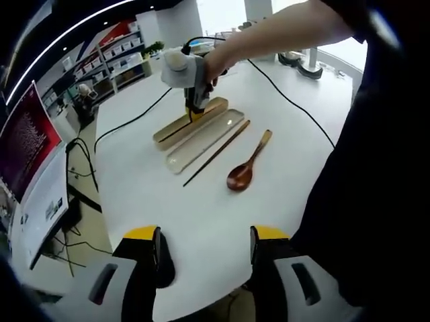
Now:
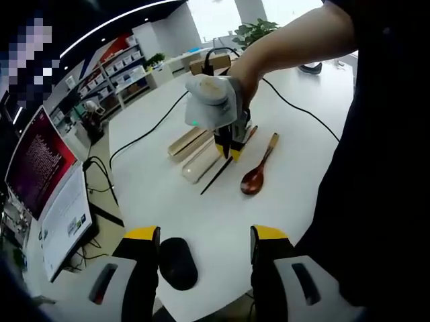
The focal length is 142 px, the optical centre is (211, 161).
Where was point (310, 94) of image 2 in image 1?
[307, 97]
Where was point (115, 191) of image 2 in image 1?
[96, 176]
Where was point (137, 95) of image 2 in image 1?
[131, 82]
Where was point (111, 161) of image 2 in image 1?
[96, 145]
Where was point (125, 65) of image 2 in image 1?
[123, 50]
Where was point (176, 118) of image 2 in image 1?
[165, 106]
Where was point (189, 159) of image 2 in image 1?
[173, 148]
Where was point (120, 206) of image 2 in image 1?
[100, 192]
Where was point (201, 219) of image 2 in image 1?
[182, 213]
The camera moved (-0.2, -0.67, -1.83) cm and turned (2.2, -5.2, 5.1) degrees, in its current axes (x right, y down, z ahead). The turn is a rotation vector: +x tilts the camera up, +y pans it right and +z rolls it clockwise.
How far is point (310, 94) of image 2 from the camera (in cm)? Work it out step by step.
In image 1: (307, 97)
Lens distortion: too large to triangulate
Depth ≈ 42.0 cm
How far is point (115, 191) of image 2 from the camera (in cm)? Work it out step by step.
In image 1: (96, 176)
Lens distortion: too large to triangulate
Depth ≈ 36.0 cm
